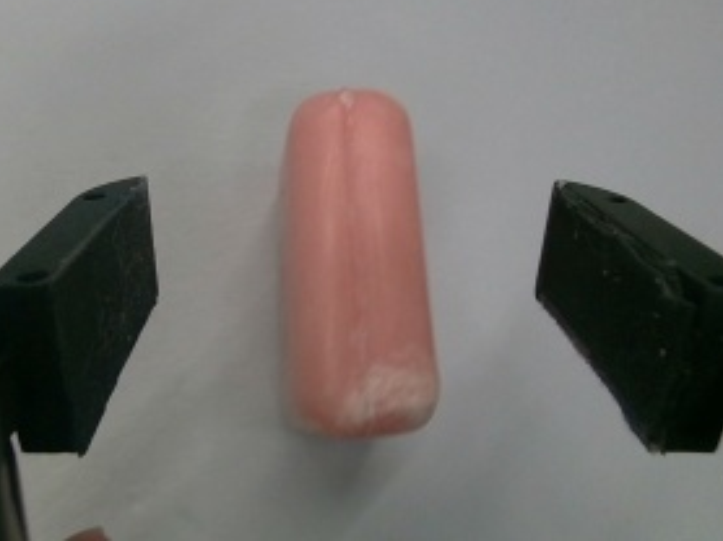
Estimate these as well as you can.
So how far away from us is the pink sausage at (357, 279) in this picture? ~11.4 centimeters
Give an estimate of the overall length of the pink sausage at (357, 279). ~7.5 centimeters
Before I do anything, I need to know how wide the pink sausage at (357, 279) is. ~3.1 centimeters
